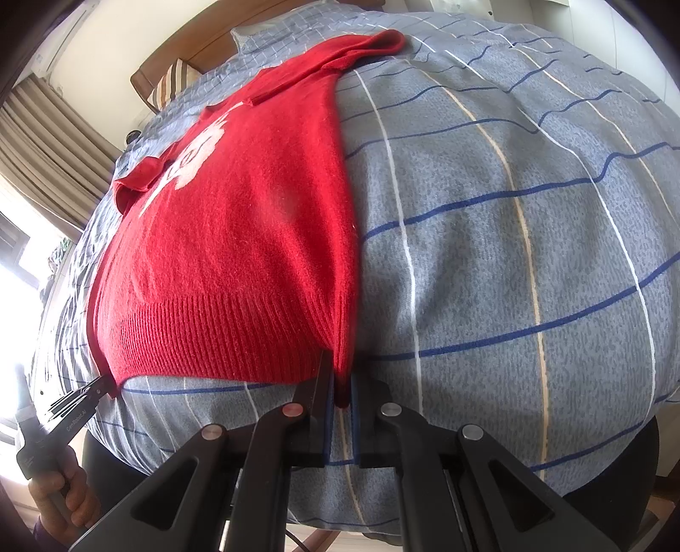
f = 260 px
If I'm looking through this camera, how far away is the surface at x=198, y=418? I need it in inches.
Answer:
It's about 4.9 in away.
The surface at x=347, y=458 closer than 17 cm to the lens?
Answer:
yep
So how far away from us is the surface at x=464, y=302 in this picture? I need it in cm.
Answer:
Roughly 8.0 cm.
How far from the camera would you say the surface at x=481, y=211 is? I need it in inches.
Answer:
Approximately 3.2 in.
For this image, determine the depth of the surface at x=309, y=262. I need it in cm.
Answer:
It's 10.0 cm away.
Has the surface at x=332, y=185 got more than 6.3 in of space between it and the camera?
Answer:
nope
